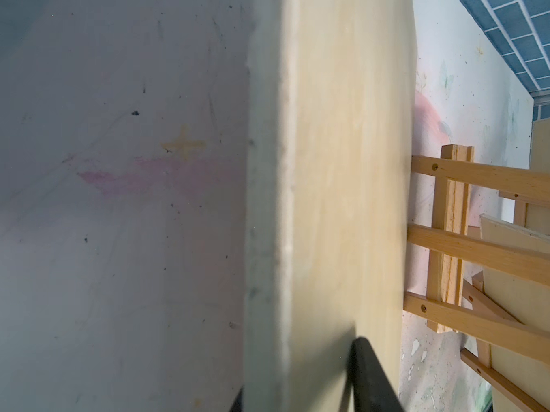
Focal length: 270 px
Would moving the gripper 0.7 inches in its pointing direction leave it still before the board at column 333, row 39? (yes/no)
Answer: no
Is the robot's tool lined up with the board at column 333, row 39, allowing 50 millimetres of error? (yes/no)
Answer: no
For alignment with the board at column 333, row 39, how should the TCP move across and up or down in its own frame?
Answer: 0.2 inches right / 3.5 inches up
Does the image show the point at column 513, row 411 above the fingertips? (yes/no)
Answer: no
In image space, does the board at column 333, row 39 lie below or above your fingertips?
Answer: above
